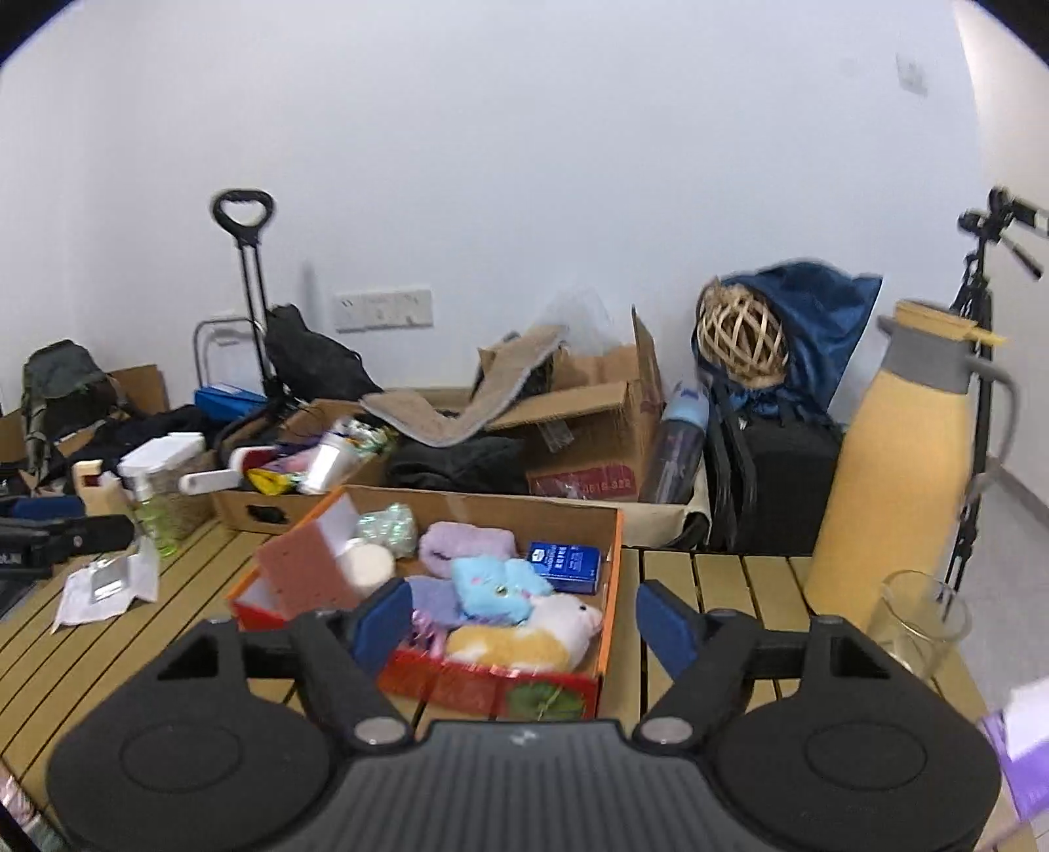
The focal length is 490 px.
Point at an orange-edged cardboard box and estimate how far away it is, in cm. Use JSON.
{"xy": [478, 690], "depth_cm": 33.2}
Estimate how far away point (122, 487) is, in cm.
52.8
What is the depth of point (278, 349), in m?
0.889
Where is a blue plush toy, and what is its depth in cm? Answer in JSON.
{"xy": [493, 590], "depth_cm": 41.7}
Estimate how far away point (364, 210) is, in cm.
96.8
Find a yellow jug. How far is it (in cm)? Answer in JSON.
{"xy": [905, 463], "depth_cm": 31.3}
